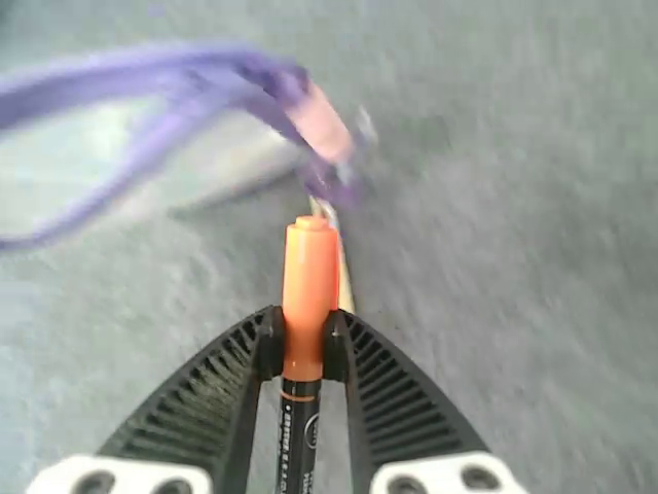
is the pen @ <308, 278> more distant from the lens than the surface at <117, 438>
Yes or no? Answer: Yes
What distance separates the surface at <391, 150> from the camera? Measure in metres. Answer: 0.311
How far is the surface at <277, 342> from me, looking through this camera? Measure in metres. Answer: 0.119
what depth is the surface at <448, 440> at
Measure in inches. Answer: 3.4
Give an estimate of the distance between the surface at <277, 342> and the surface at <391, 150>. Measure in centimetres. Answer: 21.8
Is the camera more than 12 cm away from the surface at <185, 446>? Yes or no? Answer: No
